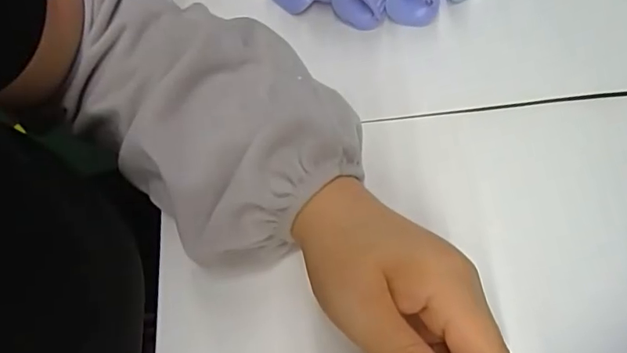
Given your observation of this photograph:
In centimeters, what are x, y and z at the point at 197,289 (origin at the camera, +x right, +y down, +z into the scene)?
(-6.6, 6.5, 29.6)

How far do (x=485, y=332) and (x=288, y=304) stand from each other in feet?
0.418

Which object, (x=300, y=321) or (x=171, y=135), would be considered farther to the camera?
(x=300, y=321)

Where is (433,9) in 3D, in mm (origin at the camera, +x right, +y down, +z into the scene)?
(83, -115, 326)

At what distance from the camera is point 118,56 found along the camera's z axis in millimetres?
267

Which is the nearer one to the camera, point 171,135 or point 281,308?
point 171,135

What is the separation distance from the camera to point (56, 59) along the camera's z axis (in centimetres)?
27.9

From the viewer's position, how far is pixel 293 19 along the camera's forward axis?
1.144 ft

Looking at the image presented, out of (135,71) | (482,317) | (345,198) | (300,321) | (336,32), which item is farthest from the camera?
(336,32)

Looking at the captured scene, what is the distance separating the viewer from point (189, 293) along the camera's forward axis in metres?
0.296

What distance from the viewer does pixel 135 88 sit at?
26.2cm

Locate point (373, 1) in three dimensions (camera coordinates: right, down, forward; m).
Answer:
(0.040, -0.115, 0.314)

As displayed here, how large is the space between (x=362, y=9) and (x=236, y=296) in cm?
19.8

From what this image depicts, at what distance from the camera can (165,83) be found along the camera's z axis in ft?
0.843

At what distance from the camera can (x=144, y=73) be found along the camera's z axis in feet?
0.853

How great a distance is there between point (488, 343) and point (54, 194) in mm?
263

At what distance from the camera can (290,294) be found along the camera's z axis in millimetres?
293

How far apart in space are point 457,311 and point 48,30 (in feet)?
0.822

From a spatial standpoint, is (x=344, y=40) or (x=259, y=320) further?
(x=344, y=40)

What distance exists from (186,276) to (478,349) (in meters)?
0.173

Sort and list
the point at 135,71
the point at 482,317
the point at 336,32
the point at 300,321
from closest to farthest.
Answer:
the point at 482,317, the point at 135,71, the point at 300,321, the point at 336,32

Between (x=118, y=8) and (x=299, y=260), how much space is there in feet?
0.573

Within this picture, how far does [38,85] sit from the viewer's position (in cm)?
28.3
